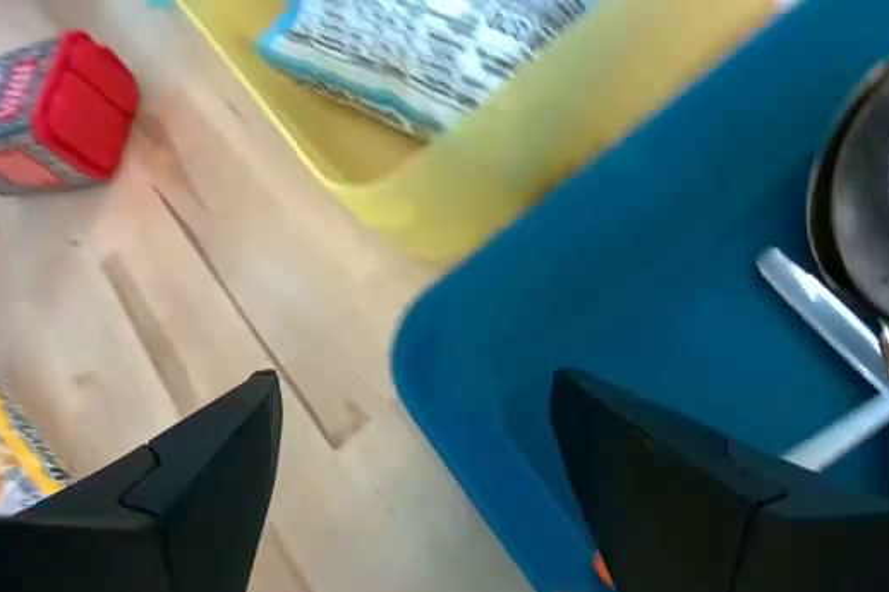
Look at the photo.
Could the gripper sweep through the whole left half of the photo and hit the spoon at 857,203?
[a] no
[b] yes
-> [a] no
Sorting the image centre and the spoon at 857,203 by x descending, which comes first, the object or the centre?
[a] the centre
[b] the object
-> [b] the object
